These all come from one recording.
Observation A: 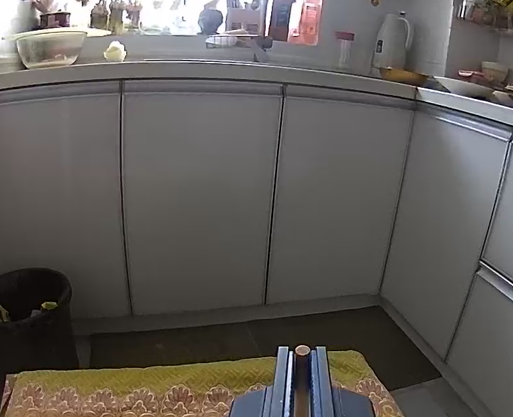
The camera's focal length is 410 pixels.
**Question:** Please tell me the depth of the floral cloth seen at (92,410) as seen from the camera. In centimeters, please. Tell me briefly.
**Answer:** Depth: 49.8 cm.

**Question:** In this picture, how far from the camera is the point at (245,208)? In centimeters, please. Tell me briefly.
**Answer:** Looks like 108.7 cm.

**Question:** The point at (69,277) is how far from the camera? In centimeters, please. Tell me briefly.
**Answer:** Around 101.7 cm.

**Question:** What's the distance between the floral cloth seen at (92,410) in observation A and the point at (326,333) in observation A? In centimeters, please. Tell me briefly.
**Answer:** Looks like 87.0 cm.

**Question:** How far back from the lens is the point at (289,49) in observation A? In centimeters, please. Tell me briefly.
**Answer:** About 147.7 cm from the camera.

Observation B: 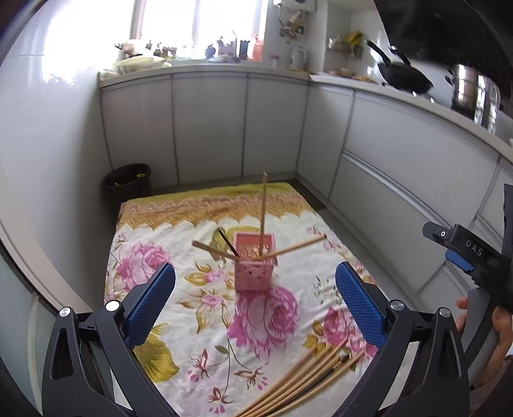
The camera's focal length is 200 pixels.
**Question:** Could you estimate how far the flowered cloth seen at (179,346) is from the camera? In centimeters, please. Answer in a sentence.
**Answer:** It's about 26.1 cm away.

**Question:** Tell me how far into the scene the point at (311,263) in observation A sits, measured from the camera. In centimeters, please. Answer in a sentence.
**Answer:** The camera is 120.5 cm from the point at (311,263) in observation A.

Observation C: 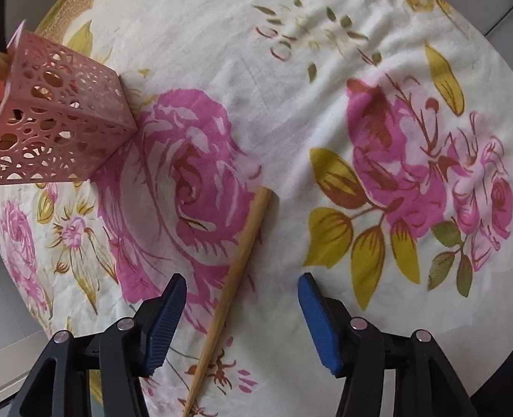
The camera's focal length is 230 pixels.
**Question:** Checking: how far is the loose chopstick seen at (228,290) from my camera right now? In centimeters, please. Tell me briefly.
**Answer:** Somewhere near 13.0 cm.

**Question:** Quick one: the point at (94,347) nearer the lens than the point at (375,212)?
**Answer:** Yes.

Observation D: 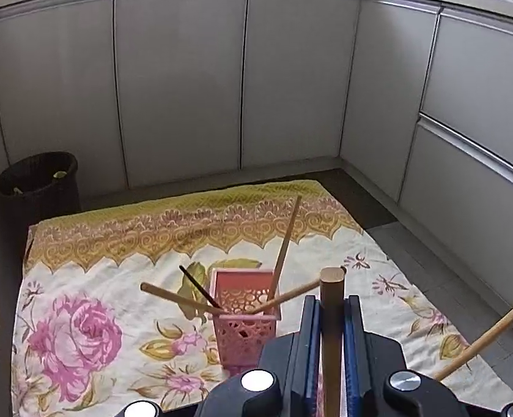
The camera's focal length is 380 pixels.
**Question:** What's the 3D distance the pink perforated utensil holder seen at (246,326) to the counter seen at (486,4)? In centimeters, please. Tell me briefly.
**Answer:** About 82.0 cm.

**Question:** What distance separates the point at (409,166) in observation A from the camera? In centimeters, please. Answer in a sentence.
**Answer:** The point at (409,166) in observation A sits about 114.1 cm away.

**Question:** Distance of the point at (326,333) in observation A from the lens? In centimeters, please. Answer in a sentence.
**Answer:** The point at (326,333) in observation A sits about 122.9 cm away.

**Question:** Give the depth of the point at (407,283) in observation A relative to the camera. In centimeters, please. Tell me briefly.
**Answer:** Depth: 116.1 cm.

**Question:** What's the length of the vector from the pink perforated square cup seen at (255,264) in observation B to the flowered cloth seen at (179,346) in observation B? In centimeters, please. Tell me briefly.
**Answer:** 20.2 cm or so.

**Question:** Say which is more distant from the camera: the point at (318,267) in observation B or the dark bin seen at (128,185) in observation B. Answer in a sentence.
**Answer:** I think the dark bin seen at (128,185) in observation B.

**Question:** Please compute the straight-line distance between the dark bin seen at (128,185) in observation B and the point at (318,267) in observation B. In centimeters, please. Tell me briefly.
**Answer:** approx 76.9 cm

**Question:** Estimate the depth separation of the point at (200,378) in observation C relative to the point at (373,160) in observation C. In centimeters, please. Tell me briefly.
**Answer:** by 3.1 cm

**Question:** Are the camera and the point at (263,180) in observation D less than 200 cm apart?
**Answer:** Yes.

